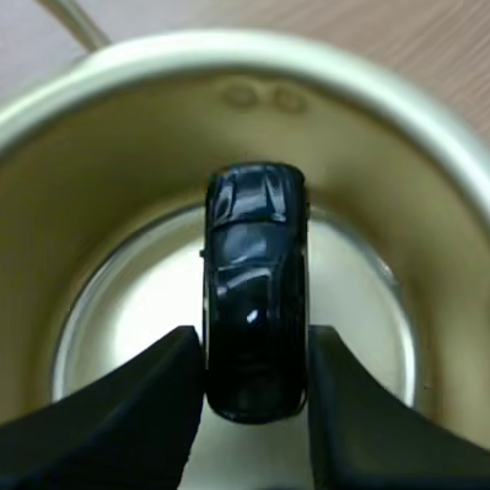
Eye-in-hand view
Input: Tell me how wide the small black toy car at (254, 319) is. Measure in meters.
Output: 0.023 m
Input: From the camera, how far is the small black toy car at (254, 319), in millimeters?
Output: 106 mm
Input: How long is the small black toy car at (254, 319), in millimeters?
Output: 61 mm
